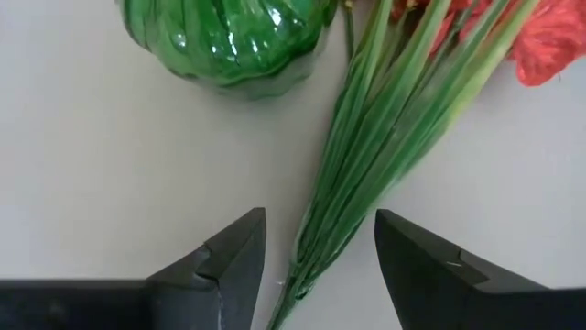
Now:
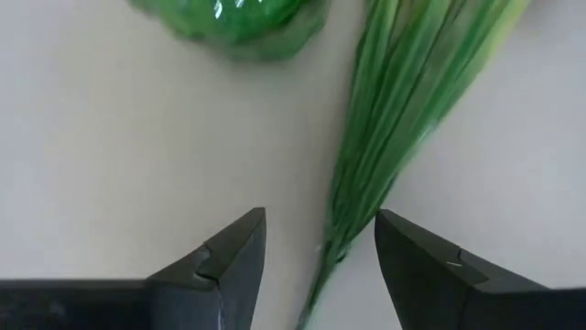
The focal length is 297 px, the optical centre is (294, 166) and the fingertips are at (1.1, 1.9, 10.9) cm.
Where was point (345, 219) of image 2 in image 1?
[311, 257]
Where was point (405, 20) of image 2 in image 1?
[379, 86]
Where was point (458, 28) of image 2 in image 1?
[424, 99]
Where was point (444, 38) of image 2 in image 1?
[411, 107]
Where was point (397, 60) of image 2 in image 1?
[371, 118]
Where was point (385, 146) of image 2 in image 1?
[353, 193]
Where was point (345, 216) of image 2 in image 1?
[311, 254]
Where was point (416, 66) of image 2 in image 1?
[386, 127]
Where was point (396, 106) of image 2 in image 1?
[366, 160]
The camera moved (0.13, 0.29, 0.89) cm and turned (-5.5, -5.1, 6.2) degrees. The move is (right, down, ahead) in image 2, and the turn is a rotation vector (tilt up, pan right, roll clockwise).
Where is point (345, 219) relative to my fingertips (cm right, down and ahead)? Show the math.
Match in image 1: (311, 257)
Lens distortion: small
Without the rotation = (311, 257) rotated by (5.5, 5.1, -6.2) degrees = (345, 224)
Parallax in y = 224 − 219 = 5 px, too small to triangulate
Depth by eye ≈ 11.5 cm
Right of the camera = (x − centre x) × depth / focal length = (345 − 294) × 11.5 / 297 = 2.0 cm
Down from the camera = (y − centre y) × depth / focal length = (219 − 166) × 11.5 / 297 = 2.1 cm
Offset = (right, down, depth) − fingertips = (2.0, 2.1, 11.5) − (1.1, 1.9, 10.9) = (0.9, 0.2, 0.6) cm
Between the fingers? yes
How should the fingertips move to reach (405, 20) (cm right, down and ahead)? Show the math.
Match in image 1: (379, 86)
Lens distortion: small
Without the rotation = (379, 86) rotated by (5.5, 5.1, -6.2) degrees = (400, 41)
Parallax in y = 41 − 20 = 21 px
Pixels from centre = 41 − 166 = -125 px
Depth = (focal length × move down − pixels from centre × move ahead) / parallax = (297 × 0.29 − (-125) × 0.89) / 21 = (86.13 − (-111.25)) / 21 = 197.38 / 21 = 9.4 cm
Right of the camera = (x − centre x) × depth / focal length = (405 − 294) × 9.4 / 297 = 3.5 cm
Down from the camera = (y − centre y) × depth / focal length = (20 − 166) × 9.4 / 297 = -4.6 cm
Offset = (right, down, depth) − fingertips = (3.5, -4.6, 9.4) − (1.1, 1.9, 10.9) = (2.4, -6.5, -1.5) cm
Between the fingers? no
